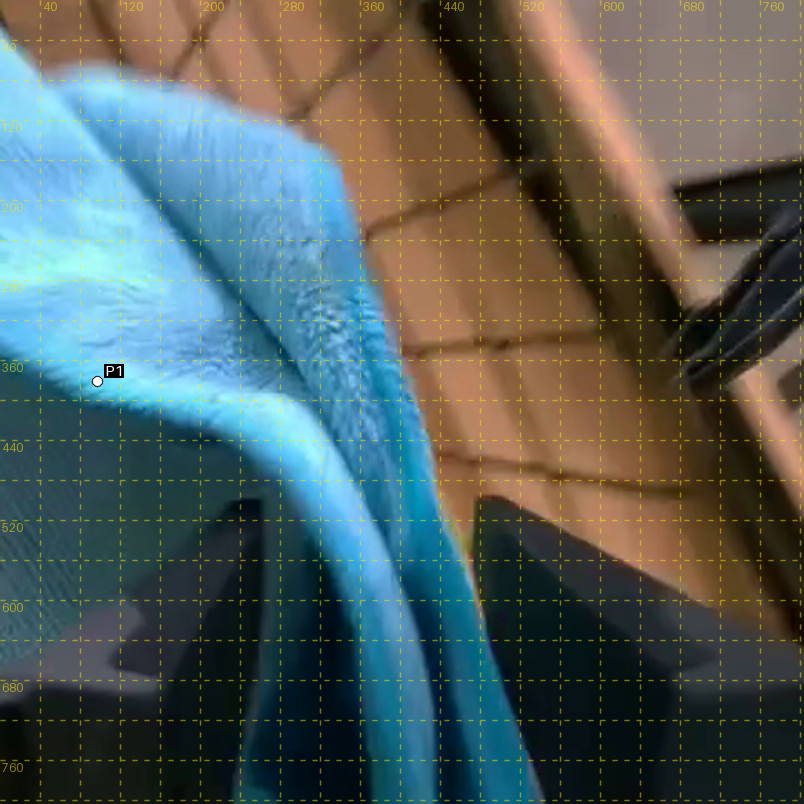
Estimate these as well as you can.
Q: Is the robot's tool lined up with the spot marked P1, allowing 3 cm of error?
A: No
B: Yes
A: A: No
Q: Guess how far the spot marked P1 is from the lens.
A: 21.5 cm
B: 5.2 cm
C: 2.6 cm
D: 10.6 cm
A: D: 10.6 cm
